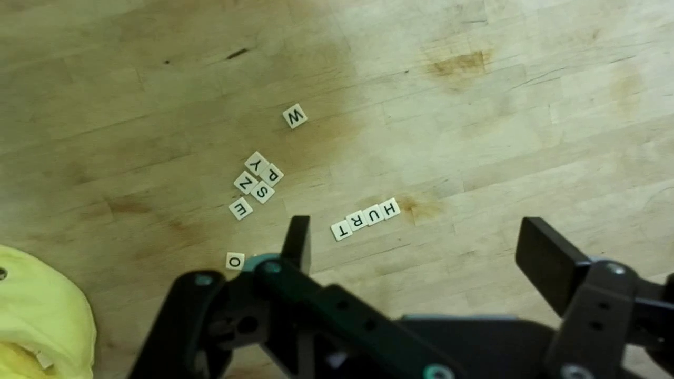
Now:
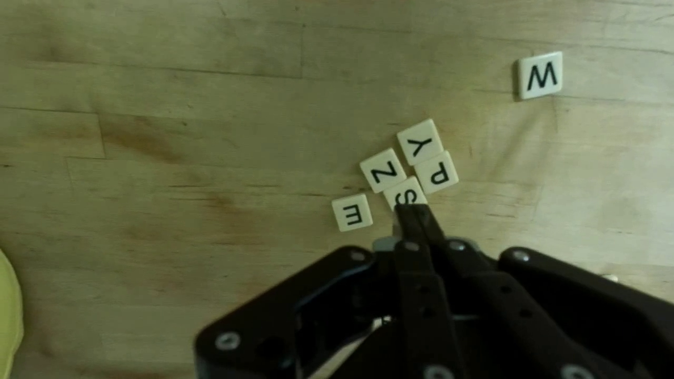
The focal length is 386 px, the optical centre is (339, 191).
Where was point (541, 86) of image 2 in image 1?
[297, 120]
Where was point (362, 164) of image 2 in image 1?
[234, 182]
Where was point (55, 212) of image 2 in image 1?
[98, 257]
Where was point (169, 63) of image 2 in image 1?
[132, 166]
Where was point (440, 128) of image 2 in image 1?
[263, 153]
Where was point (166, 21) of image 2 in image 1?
[125, 149]
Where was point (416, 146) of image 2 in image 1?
[255, 166]
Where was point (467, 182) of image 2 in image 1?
[289, 175]
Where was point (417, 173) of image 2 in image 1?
[262, 178]
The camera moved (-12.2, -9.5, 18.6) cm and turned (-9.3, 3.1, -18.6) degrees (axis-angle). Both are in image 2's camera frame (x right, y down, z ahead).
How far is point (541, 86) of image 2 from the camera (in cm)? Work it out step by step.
In image 1: (297, 120)
Lens distortion: small
With the camera's turn undone = (297, 120) rotated by (9.3, -3.1, 18.6) degrees = (310, 39)
Shift in x = 310 - 541 = -231 px
Pixels from centre = 310 - 339 = -29 px
Depth = (focal length * move right - pixels from centre * move ahead) / shift = (386 * (-12.2) - (-29) * 18.6) / (-231) = (-4709.2 - (-539.4)) / (-231) = -4169.8 / (-231) = 18.1 cm
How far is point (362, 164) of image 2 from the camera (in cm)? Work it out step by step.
In image 1: (234, 182)
Lens distortion: small
With the camera's turn undone = (234, 182) rotated by (9.3, -3.1, 18.6) degrees = (228, 81)
Shift in x = 228 - 362 = -134 px
Pixels from centre = 228 - 339 = -111 px
Depth = (focal length * move right - pixels from centre * move ahead) / shift = (386 * (-12.2) - (-111) * 18.6) / (-134) = (-4709.2 - (-2064.6)) / (-134) = -2644.6 / (-134) = 19.7 cm
